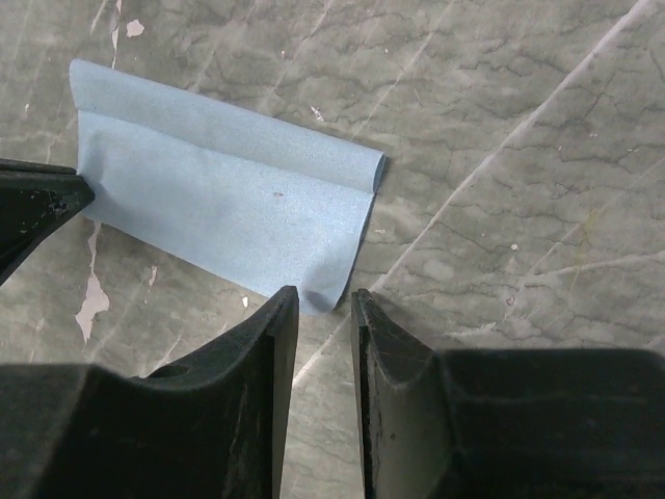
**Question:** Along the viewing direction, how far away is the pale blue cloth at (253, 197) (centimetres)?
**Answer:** 15.7

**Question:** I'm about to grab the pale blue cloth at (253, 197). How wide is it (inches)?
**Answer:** 2.7

